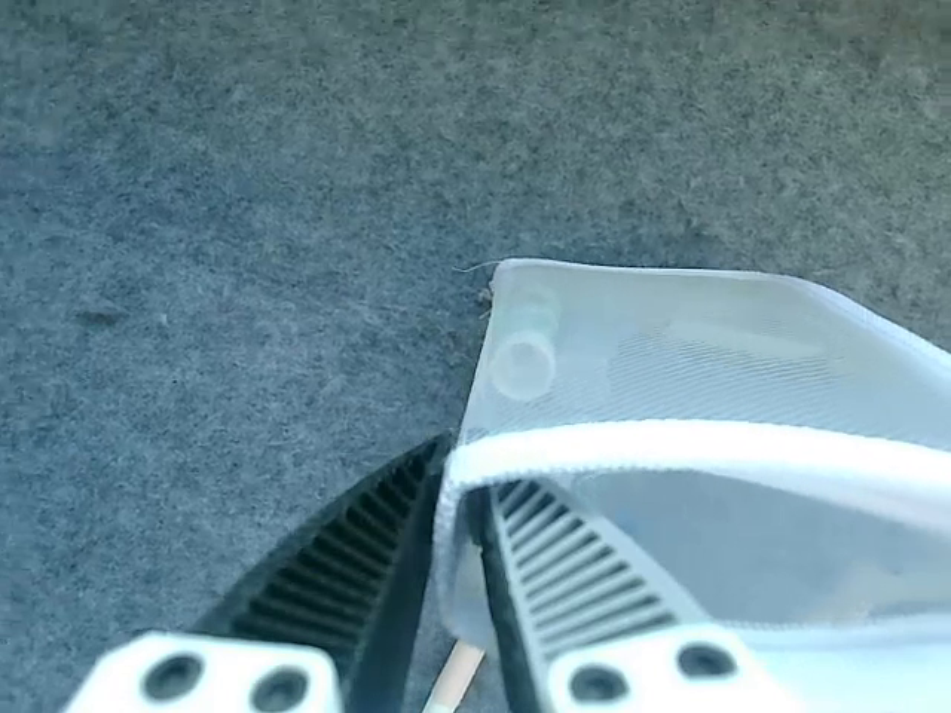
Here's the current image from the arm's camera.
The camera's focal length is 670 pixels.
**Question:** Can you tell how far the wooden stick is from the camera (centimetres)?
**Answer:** 27.3

